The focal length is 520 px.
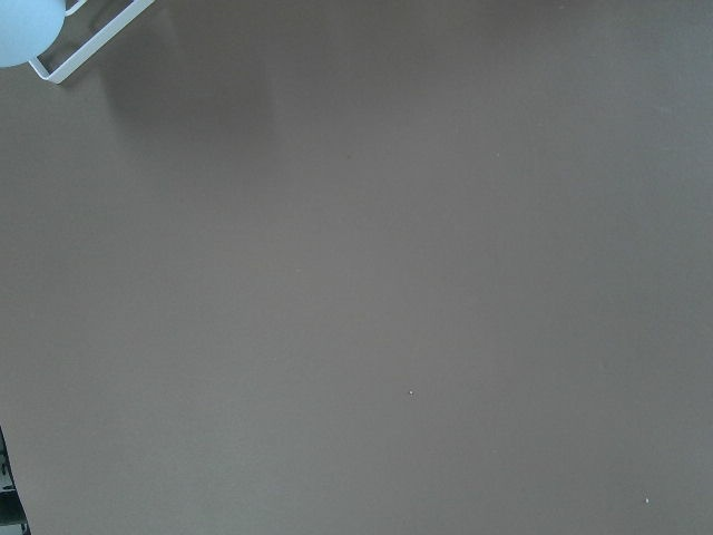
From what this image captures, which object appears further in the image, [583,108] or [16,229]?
[16,229]

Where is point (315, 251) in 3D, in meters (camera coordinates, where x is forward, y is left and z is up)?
(0.390, 0.031, 0.014)

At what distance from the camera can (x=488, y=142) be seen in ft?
1.218

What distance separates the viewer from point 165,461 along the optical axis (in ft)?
1.380

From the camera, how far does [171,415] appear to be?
41.5cm

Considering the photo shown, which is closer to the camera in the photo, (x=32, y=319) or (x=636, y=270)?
(x=636, y=270)

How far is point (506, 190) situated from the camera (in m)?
0.375

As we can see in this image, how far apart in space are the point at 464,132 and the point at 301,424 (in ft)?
0.834

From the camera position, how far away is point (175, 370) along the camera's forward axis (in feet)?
1.345

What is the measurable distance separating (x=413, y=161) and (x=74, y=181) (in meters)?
0.258

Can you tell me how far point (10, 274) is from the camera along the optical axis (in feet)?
1.338

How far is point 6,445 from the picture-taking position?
42.7 cm

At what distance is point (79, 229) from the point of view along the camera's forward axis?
1.310ft

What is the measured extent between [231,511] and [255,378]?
0.116m

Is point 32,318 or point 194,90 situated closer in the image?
point 194,90

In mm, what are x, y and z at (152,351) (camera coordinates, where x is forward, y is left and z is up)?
(409, 162, -64)

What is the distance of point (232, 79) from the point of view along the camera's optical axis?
0.377 metres

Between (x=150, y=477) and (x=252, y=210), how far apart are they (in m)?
0.235

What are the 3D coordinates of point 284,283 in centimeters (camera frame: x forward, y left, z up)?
(39.5, 5.5, -1.0)

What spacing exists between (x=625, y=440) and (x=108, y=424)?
40.6 cm

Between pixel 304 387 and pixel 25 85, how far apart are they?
1.020 ft
